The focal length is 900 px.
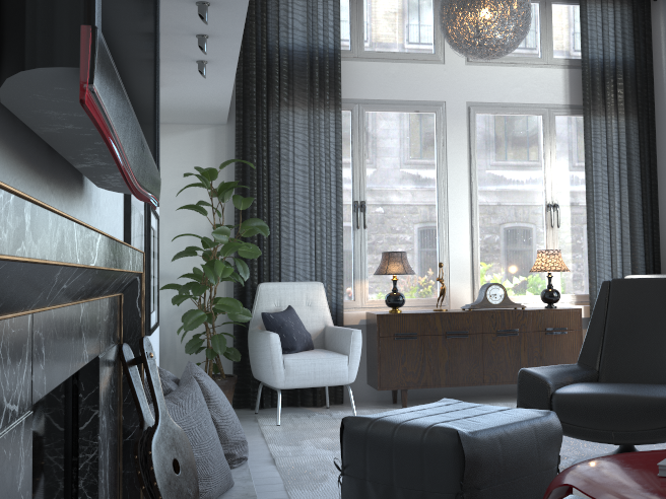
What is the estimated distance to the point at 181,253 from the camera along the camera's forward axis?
5524mm

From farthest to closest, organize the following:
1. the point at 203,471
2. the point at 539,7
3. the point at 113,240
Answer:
the point at 539,7 > the point at 203,471 > the point at 113,240

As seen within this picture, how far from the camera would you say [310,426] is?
5.21 metres

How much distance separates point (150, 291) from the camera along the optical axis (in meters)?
3.59

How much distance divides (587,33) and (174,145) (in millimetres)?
3051

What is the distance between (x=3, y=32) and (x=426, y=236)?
5587mm

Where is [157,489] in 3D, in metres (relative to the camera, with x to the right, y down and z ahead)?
(-0.35, 0.48, 1.88)

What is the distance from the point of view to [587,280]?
648 centimetres

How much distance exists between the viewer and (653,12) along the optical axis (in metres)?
6.61

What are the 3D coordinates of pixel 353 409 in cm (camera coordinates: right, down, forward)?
(13, 95, 541)

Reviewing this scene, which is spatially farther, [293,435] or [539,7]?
[539,7]

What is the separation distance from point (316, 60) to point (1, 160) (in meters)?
5.23

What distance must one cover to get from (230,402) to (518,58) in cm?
316

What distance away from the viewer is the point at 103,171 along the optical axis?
4.81 ft

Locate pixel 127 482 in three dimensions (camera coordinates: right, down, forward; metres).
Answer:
(-0.45, 0.51, 2.04)

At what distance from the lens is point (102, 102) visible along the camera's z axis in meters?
0.81

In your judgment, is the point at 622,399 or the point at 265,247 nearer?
the point at 622,399

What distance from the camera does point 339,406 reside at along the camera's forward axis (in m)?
6.00

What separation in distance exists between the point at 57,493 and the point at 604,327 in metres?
3.21

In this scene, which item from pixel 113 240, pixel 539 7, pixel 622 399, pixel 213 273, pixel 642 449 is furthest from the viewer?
pixel 539 7

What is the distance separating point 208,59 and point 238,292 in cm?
208

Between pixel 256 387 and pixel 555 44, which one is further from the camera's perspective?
pixel 555 44

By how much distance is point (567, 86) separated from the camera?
6.48 m
